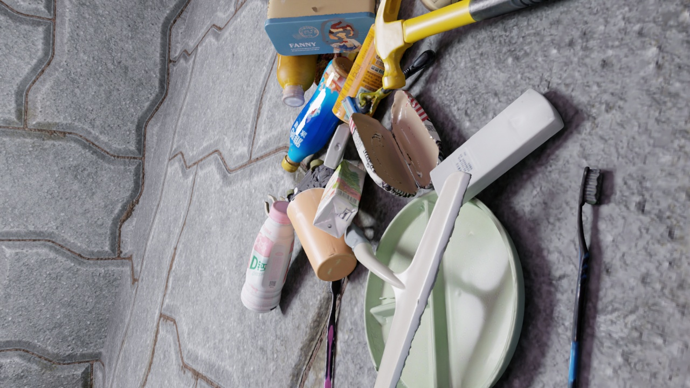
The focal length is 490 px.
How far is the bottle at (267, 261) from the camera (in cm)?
80.6
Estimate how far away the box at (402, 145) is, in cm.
59.7
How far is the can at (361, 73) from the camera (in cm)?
70.5
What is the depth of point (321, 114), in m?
0.781
